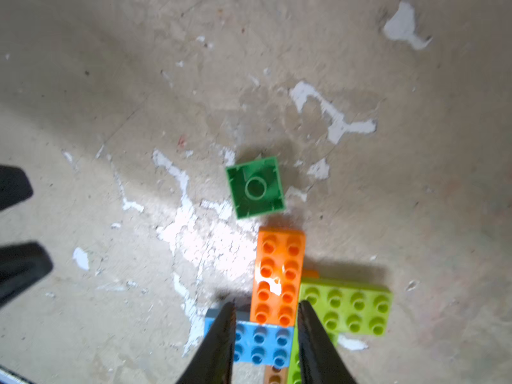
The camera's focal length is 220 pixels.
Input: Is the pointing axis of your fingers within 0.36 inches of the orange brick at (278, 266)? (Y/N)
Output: N
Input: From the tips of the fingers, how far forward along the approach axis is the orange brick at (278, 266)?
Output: Something like 4.6 centimetres.
